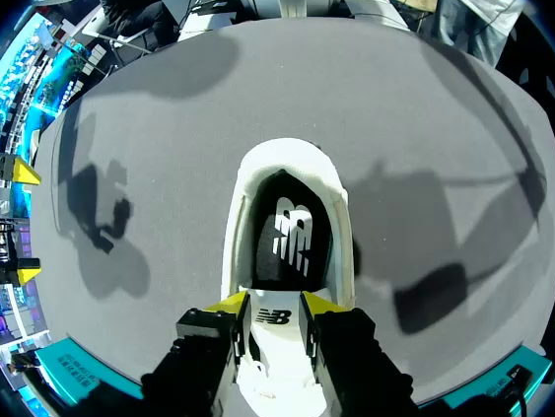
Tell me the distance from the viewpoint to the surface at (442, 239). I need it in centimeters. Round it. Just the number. 18
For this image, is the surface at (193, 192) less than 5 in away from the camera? nope
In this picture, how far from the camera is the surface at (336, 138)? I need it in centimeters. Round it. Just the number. 20
